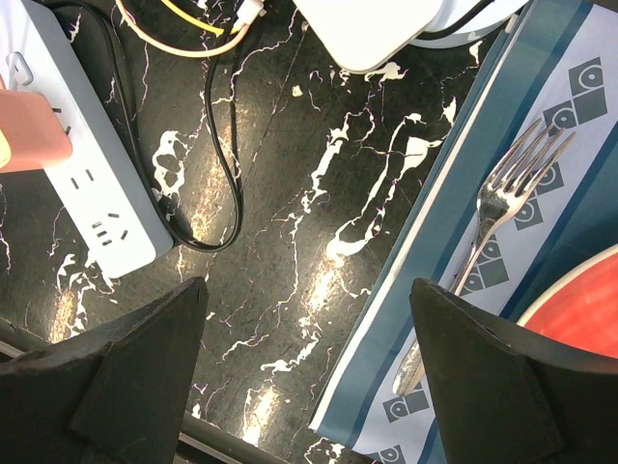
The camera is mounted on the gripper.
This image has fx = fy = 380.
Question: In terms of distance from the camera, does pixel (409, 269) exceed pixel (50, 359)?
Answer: yes

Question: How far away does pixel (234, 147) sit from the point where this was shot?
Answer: Its depth is about 242 mm.

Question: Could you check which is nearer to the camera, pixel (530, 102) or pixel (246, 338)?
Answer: I'd say pixel (530, 102).

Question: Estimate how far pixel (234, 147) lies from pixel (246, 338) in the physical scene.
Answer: I'd say 136 mm.

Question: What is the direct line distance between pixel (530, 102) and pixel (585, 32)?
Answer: About 39 mm apart.

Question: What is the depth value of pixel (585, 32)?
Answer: Its depth is about 192 mm.

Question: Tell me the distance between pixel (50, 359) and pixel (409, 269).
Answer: They're about 203 mm apart.

